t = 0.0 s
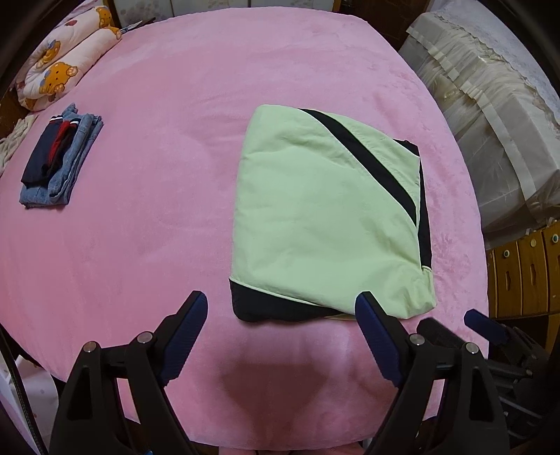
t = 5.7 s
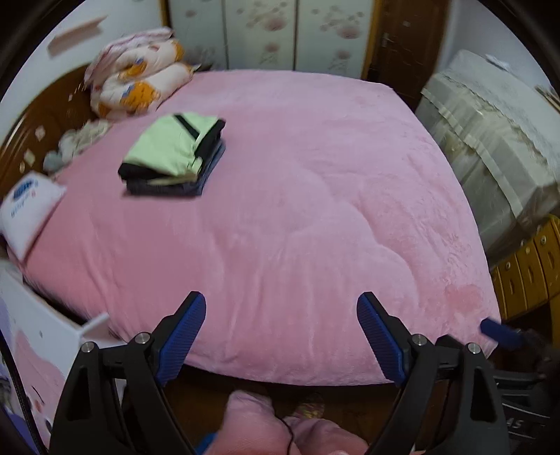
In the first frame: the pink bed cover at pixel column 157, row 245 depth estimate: 10.0 in
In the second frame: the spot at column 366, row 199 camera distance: 22.1 in
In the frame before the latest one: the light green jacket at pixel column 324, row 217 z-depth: 10.3 in
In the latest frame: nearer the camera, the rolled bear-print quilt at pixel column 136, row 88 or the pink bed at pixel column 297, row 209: the pink bed
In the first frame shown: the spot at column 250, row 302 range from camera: 9.3 in
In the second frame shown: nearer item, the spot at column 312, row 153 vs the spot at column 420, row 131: the spot at column 312, row 153
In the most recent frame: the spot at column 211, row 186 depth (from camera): 22.9 in
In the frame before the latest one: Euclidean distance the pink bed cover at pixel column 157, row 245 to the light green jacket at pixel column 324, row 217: 8.6 in
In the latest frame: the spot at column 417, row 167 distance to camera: 26.0 in
